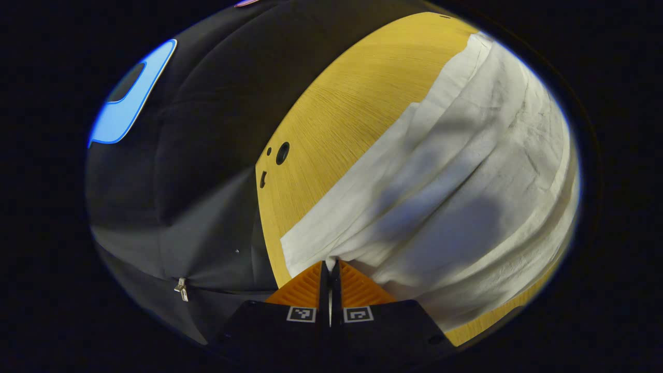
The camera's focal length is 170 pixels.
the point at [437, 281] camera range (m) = 0.081
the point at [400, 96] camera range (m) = 0.150
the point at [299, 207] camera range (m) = 0.238
